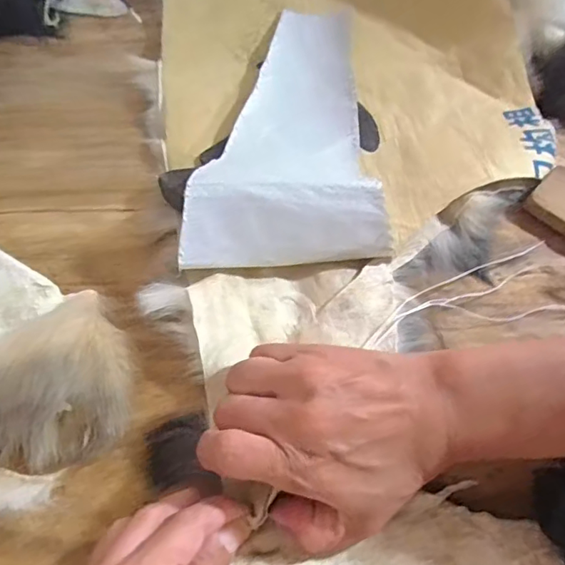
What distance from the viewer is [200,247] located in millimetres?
305

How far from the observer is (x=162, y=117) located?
391 millimetres

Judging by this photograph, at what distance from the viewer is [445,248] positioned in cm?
34.1

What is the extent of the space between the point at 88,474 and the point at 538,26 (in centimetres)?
43.8

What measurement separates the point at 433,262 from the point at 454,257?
0.043 ft

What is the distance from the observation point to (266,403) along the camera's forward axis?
24.4 cm

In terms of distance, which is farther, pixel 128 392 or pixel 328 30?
pixel 328 30

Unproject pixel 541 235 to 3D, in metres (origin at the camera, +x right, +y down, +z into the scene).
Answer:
(0.172, -0.031, 0.355)

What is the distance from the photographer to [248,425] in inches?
9.51

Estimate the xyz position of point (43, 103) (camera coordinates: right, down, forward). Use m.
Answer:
(-0.184, -0.138, 0.413)

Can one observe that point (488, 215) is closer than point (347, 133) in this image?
Yes

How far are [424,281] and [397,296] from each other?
3.3 cm

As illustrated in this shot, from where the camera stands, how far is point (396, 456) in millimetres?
234

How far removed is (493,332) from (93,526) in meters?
0.240

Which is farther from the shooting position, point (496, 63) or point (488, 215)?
point (496, 63)

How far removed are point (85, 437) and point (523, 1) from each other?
0.430 m

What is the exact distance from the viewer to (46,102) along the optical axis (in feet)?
1.358

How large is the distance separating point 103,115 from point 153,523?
304 mm

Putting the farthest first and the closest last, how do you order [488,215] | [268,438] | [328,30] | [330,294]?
[328,30] → [488,215] → [330,294] → [268,438]

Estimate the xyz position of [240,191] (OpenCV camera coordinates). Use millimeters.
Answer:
(-24, -51, 303)

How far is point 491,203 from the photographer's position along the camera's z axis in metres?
0.349

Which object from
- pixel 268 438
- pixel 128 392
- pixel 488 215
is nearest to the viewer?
pixel 268 438

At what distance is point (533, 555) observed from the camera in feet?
0.807
